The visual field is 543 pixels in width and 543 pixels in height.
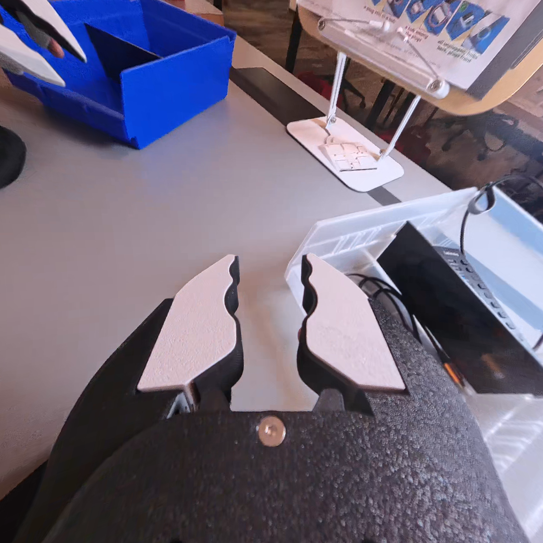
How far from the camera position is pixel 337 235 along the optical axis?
8.93 inches

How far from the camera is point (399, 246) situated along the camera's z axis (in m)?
0.280

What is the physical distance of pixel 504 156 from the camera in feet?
7.921

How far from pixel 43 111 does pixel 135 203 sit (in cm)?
24.9

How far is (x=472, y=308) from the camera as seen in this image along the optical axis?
22.5 cm

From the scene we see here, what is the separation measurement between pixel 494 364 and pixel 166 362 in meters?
0.297

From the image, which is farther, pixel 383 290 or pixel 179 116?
pixel 179 116

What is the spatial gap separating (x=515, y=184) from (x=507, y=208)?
2350 millimetres

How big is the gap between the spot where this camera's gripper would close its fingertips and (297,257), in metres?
0.084

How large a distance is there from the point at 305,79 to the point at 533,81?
56.73 inches

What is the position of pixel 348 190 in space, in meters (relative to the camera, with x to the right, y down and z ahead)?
(0.136, -0.143, 0.405)

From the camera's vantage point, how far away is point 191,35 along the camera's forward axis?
44.3 cm

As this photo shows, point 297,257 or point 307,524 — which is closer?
point 307,524

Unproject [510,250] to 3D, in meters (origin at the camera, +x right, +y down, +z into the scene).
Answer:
(0.422, -0.037, 0.403)

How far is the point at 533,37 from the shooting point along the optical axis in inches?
9.49

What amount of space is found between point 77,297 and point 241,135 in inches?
14.75

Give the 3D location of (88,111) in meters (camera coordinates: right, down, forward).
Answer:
(-0.256, -0.224, 0.318)

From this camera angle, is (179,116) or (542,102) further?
(542,102)

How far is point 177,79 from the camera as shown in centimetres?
34.4

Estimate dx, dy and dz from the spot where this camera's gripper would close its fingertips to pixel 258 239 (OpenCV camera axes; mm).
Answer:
(-17, -35, 165)

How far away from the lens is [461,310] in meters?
0.236

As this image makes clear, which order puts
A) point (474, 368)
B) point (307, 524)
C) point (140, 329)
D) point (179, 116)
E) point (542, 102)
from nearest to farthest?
point (307, 524) → point (140, 329) → point (474, 368) → point (179, 116) → point (542, 102)

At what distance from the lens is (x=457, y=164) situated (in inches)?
85.13

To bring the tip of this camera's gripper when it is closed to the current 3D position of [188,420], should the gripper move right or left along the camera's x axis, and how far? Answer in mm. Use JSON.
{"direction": "left", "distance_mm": 18}

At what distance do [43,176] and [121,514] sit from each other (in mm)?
406

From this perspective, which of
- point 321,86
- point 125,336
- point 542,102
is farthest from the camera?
point 321,86

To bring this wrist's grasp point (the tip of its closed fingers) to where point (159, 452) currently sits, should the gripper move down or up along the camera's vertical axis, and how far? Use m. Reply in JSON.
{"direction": "down", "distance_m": 0.045}
